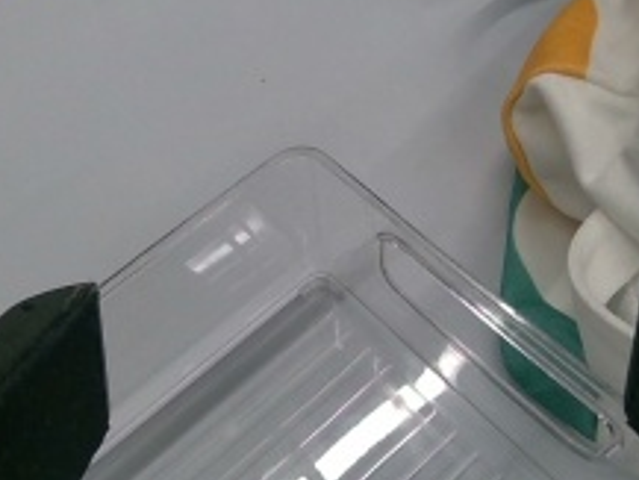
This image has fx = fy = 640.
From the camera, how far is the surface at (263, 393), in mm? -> It's roughly 233mm from the lens.
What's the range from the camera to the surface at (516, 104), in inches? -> 8.9in.
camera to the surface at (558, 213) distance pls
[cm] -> It's roughly 25.6cm from the lens.
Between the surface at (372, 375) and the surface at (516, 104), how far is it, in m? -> I get 0.108m.
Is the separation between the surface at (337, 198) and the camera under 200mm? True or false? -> False
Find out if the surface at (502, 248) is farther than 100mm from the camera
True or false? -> True
